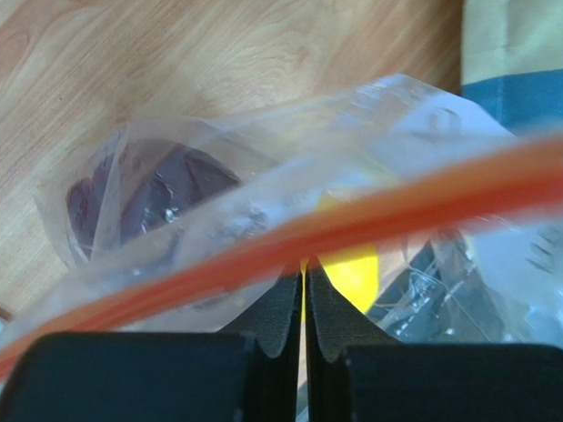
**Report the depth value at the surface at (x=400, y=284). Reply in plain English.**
About 11.9 in.

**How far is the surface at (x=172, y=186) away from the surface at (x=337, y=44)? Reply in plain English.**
The distance is about 4.9 in.

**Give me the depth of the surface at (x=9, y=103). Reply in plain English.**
Approximately 7.2 in.

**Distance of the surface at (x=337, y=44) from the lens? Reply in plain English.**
About 9.0 in from the camera.

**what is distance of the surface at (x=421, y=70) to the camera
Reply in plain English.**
Its depth is about 10.0 in.

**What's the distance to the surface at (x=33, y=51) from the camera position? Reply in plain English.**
Close to 7.1 in.

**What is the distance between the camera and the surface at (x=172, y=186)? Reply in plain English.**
Maybe 7.9 in.

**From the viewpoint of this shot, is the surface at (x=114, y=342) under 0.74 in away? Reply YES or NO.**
NO

